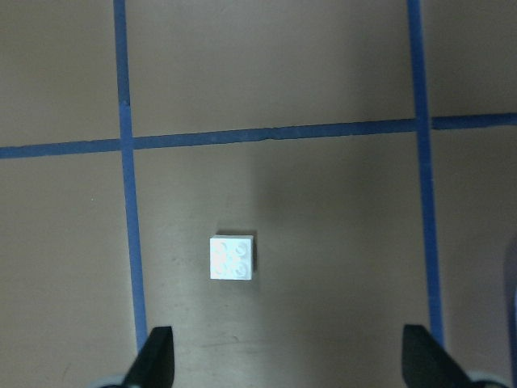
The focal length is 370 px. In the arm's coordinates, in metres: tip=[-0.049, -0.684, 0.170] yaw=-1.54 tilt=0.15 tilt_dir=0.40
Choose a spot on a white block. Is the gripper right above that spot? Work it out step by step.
White block: at (230, 250)
Where the gripper would land: (287, 270)
Offset right in the picture ≈ -0.043 m
Offset up in the picture ≈ 0.018 m
Picture right, in the arm's axes = (cos(yaw), sin(yaw)) = (cos(-1.54), sin(-1.54)) = (0.031, -1.000)
Picture up, in the arm's axes = (-sin(yaw), cos(yaw)) = (1.000, 0.031)
Move = offset right × picture right + offset up × picture up = -0.043 × (0.031, -1.000) + 0.018 × (1.000, 0.031) = (0.017, 0.044) m
Target = tip + move = (-0.049, -0.684) + (0.017, 0.044) = (-0.032, -0.640) m
Length of the move = √(0.017² + 0.044²) = 0.047 m
Lined up (within 0.02 m)? 0.047 ≥ 0.02, so no
